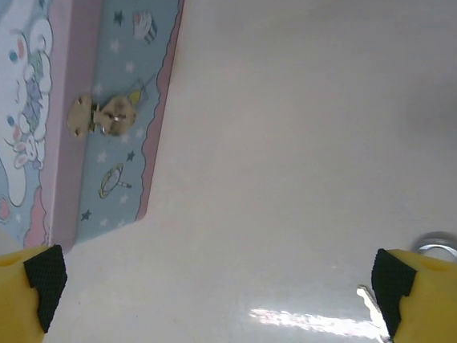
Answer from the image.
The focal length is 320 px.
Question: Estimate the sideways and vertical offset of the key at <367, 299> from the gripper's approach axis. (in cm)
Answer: right 7.2 cm and down 5.9 cm

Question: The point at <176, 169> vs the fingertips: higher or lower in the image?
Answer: higher

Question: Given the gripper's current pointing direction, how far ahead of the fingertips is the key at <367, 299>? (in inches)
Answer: 1.3 in

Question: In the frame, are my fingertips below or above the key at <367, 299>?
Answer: above

